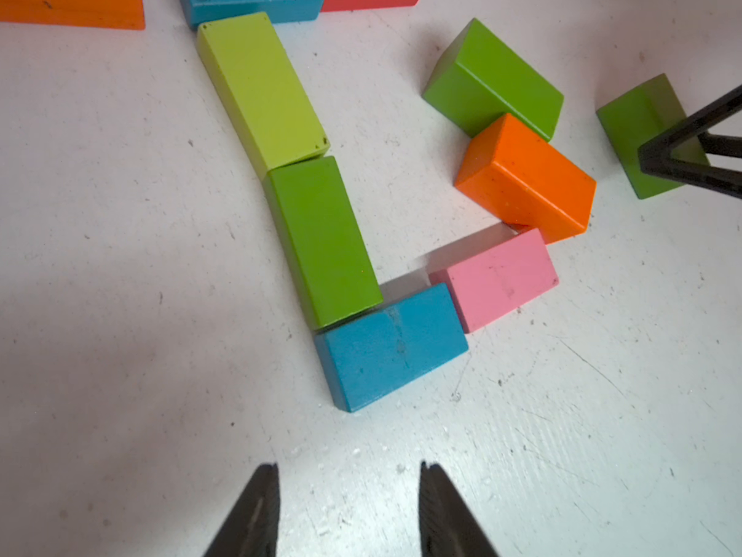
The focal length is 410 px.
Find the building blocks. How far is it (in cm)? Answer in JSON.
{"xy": [321, 236], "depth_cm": 16.1}
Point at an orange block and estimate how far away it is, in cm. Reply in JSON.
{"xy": [527, 173], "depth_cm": 18.8}
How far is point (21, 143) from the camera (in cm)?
14.2
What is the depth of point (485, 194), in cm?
20.2
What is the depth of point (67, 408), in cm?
13.2
